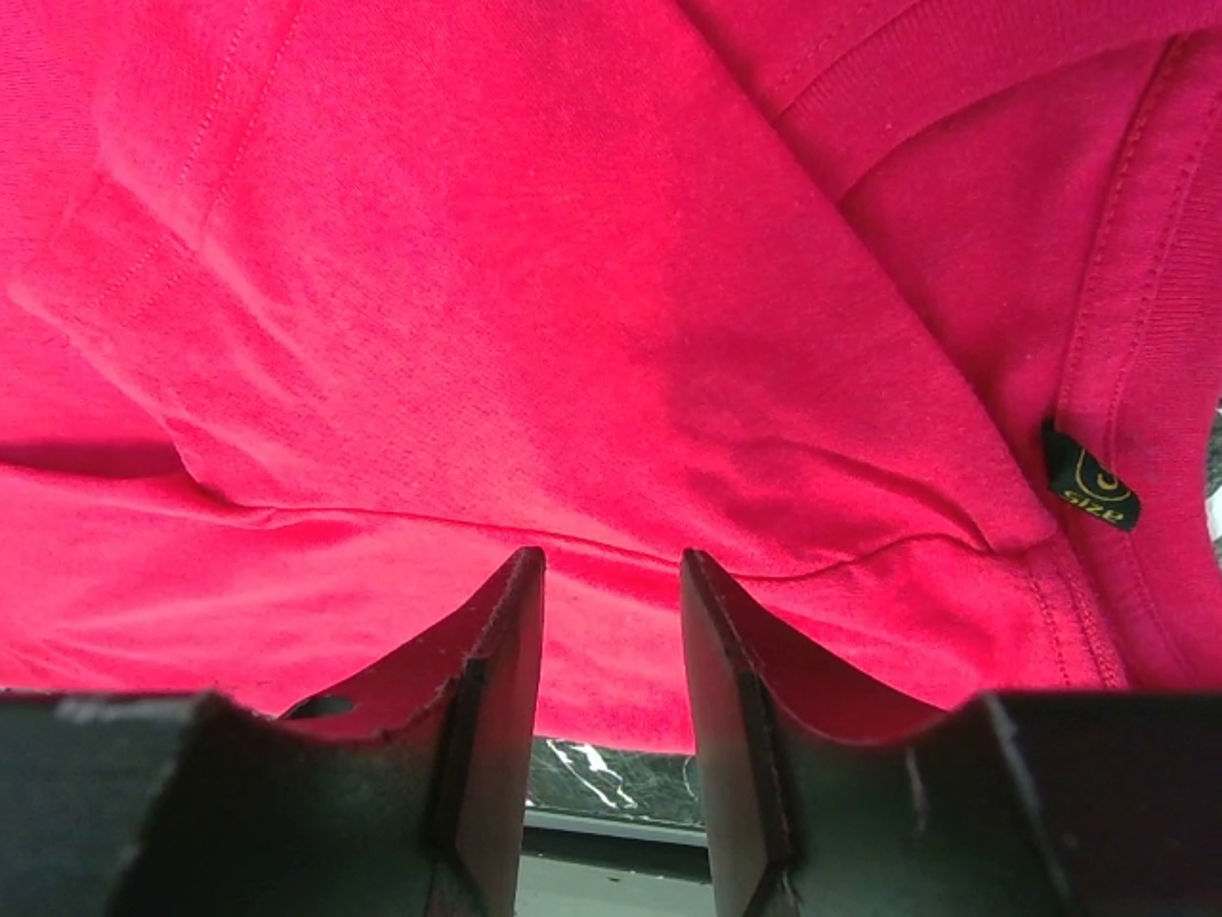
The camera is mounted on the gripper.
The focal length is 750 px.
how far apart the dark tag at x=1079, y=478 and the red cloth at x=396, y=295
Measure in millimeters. approx. 139 millimeters
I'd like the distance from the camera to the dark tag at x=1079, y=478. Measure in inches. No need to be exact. approx. 5 inches
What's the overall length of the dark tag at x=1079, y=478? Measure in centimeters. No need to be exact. approx. 2 centimeters
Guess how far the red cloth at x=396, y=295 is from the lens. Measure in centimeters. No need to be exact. approx. 16 centimeters
